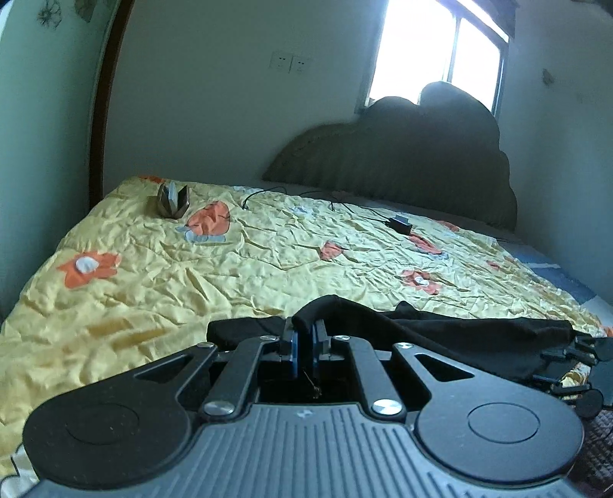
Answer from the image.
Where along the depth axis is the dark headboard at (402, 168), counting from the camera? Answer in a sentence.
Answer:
It's roughly 140 centimetres from the lens.
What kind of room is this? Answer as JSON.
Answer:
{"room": "bedroom"}
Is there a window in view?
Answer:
Yes, there is.
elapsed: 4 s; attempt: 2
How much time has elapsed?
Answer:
4 seconds
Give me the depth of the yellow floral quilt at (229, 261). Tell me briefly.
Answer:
Around 44 centimetres.
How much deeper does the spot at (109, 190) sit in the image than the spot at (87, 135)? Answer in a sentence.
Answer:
The spot at (109, 190) sits 20 centimetres further back.
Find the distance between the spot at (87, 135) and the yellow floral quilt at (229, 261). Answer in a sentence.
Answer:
It's about 98 centimetres.
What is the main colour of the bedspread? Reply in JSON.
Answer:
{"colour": "yellow"}
